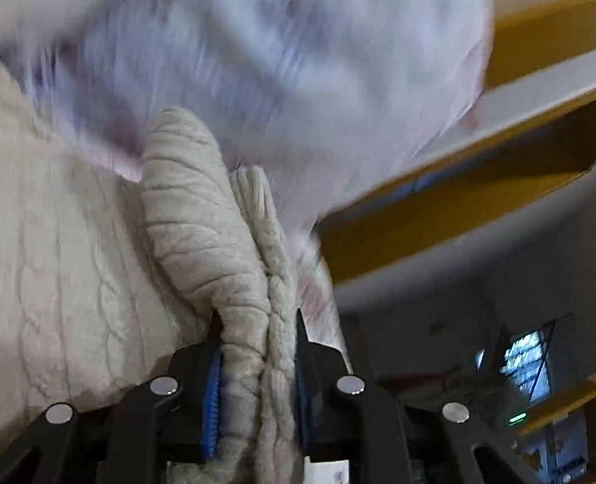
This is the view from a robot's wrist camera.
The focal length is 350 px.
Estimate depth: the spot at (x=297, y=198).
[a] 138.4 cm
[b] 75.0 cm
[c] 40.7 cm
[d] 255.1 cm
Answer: [c]
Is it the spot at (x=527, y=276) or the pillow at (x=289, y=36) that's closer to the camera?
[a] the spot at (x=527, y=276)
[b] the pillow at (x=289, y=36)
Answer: [b]
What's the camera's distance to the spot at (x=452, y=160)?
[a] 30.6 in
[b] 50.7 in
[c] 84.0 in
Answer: [a]
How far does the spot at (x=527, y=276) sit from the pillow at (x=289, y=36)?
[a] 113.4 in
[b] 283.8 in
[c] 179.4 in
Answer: [a]
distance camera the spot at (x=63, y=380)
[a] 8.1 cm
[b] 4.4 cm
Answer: [a]
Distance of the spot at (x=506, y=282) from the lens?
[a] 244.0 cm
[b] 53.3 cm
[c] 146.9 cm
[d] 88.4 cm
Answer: [a]
